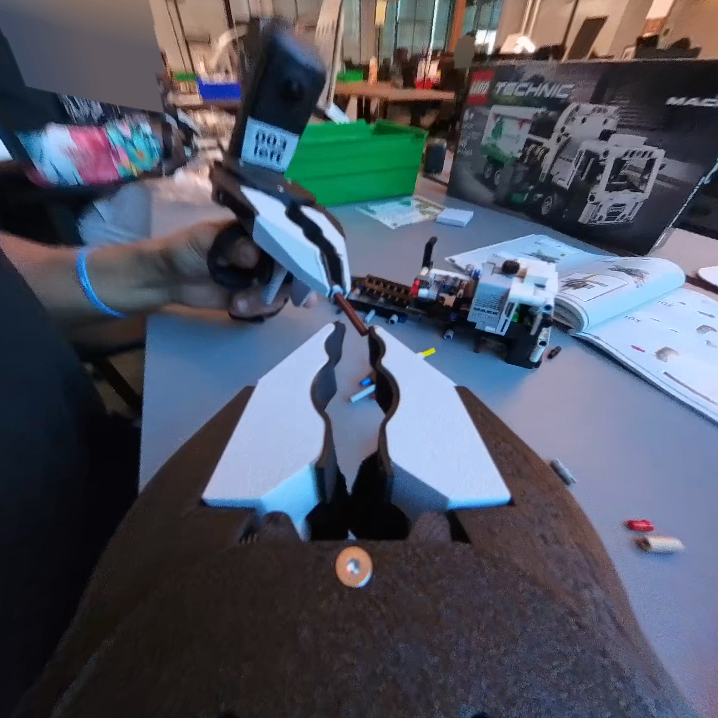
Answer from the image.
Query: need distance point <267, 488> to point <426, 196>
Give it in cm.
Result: 66.5 centimeters.
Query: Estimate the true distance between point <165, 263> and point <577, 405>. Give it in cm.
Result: 35.4 centimeters.
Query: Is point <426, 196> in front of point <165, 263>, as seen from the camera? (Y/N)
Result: N.
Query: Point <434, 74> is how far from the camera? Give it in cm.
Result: 439.7 centimeters.
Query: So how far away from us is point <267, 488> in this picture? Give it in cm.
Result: 6.5 centimeters.
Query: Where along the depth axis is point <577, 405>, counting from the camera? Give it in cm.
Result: 22.9 centimeters.
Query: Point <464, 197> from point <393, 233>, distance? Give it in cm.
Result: 21.9 centimeters.
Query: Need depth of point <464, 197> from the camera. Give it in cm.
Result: 58.4 centimeters.
